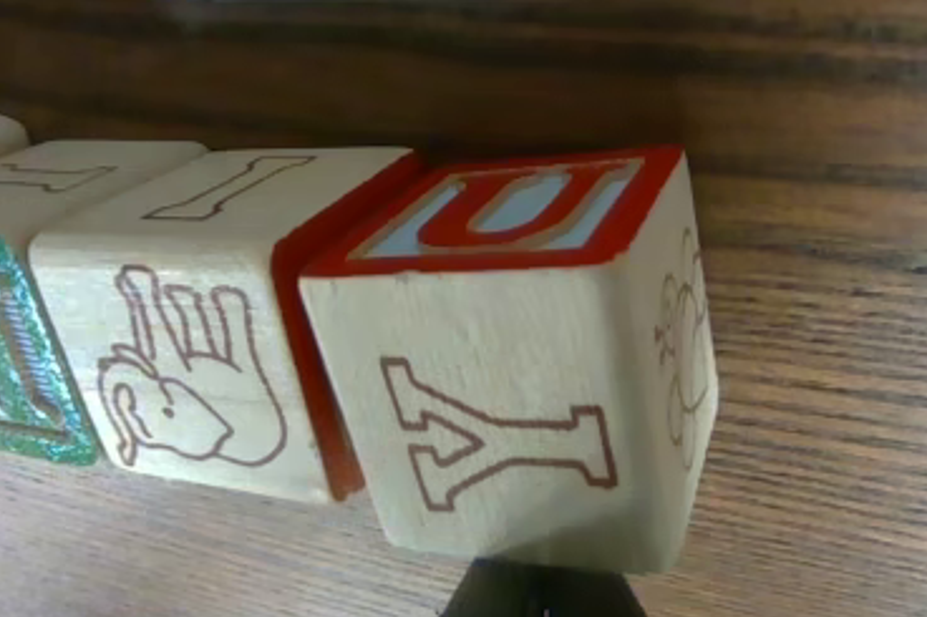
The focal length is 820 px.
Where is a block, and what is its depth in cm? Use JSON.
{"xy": [507, 300], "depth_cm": 6.5}
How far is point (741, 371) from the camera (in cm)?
9.5
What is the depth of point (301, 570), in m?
0.140
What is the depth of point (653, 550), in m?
0.071
